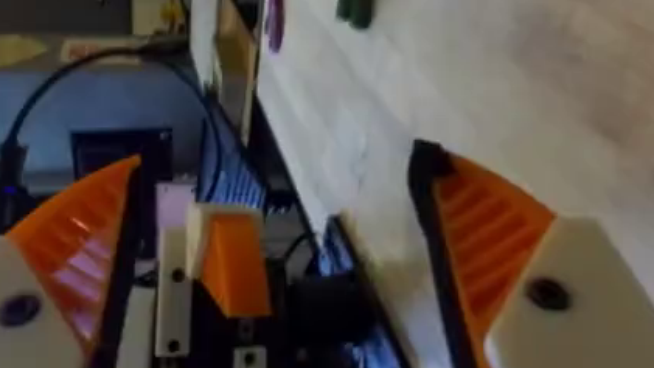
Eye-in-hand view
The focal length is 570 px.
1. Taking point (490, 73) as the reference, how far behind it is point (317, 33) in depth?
Approx. 12.1 inches
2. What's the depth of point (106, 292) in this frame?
Approx. 5.6 inches
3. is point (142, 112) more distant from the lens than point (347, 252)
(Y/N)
Y
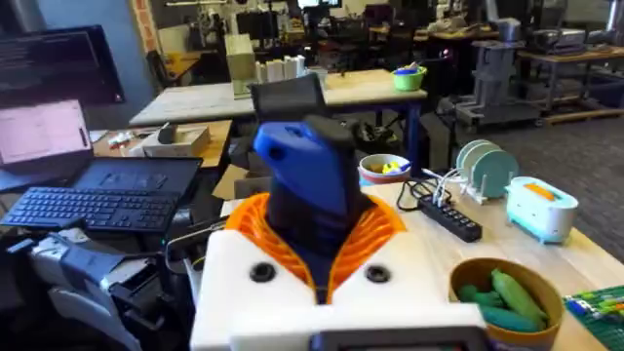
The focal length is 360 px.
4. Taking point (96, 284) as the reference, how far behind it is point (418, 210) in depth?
Approx. 14.8 inches
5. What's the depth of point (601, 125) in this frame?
Approx. 119.9 inches
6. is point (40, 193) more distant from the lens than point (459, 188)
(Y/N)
Y
